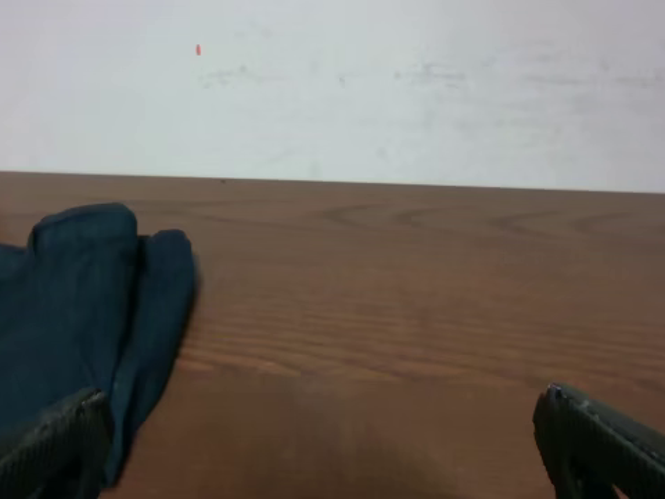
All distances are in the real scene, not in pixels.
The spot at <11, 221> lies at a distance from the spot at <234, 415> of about 410 mm.
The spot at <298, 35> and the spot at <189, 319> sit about 353 mm from each other.
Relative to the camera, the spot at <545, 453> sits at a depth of 94 mm.
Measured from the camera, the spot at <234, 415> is 292 mm away.
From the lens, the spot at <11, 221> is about 517 mm away.
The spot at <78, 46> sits 548 mm from the camera.
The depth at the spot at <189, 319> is 374 mm.
